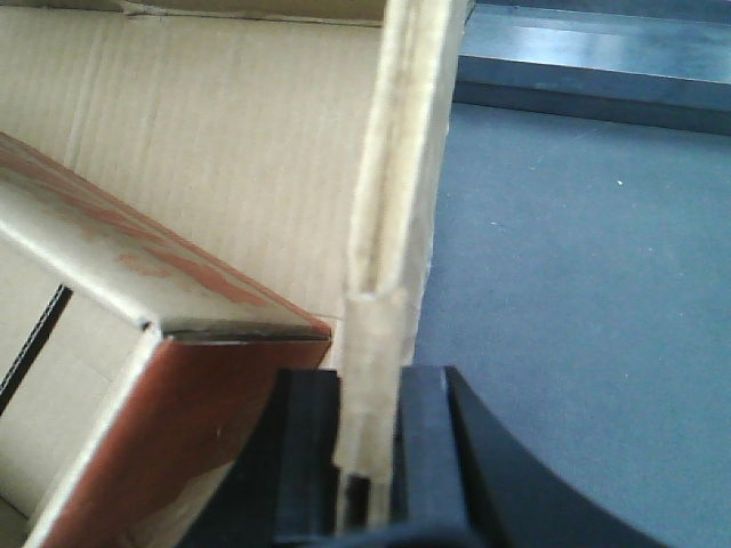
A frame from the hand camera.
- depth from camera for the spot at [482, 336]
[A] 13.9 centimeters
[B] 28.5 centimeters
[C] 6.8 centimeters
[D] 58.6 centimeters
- D
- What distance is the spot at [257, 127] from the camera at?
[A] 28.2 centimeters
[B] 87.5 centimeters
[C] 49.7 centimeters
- A
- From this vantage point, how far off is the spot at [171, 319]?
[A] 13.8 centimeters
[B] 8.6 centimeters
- A
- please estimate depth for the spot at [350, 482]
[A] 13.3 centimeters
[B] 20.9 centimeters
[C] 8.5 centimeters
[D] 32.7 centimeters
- C
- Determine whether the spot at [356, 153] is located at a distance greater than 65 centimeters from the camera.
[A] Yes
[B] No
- B
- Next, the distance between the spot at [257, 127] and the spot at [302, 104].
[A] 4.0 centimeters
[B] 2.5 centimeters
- B
